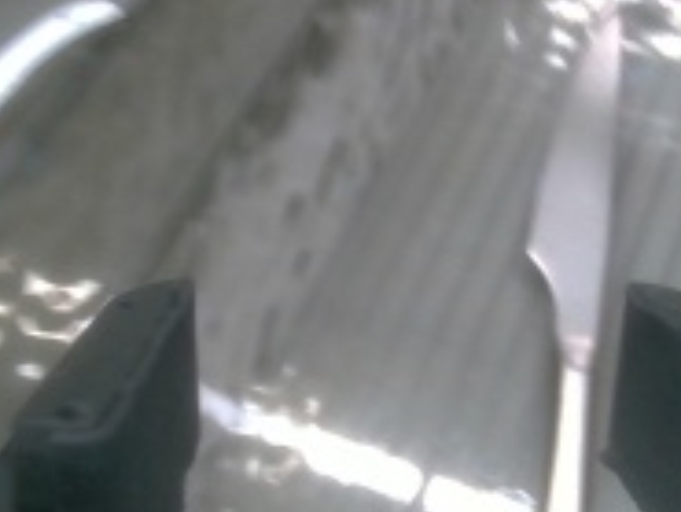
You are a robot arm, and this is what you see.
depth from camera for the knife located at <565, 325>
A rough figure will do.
0.21 m
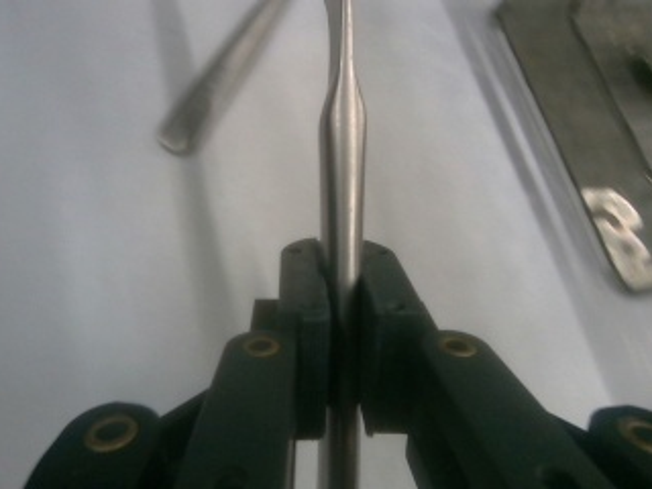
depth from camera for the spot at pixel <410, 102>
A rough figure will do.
0.19 m
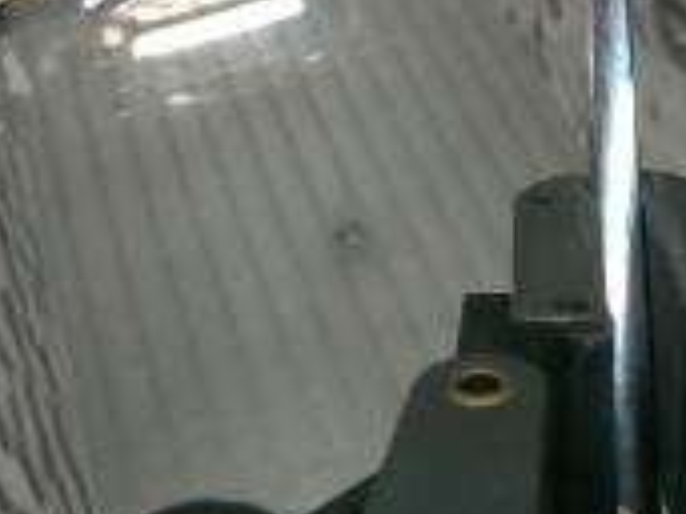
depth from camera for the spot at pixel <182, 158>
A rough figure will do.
0.26 m
